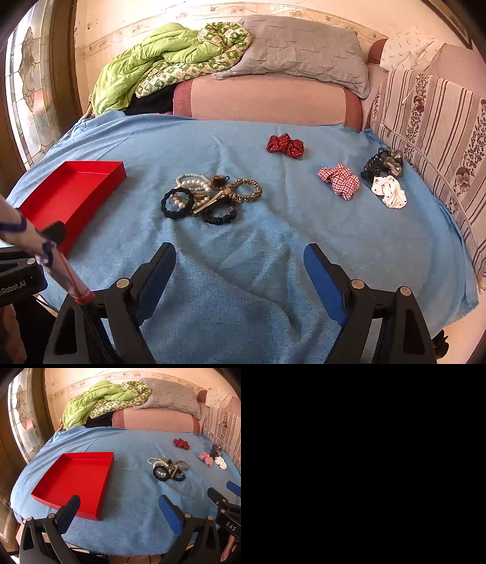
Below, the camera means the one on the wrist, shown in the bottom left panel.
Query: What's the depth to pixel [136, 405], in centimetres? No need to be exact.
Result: Its depth is about 60 cm.
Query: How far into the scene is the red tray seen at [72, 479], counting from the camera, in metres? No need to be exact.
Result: That's 0.28 m.
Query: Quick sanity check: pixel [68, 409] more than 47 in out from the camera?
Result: No.
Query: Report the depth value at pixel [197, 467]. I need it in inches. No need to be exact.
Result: Somewhere near 11 in.
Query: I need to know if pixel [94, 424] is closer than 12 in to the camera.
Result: No.
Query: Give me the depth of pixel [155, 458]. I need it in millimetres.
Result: It's 343 mm away.
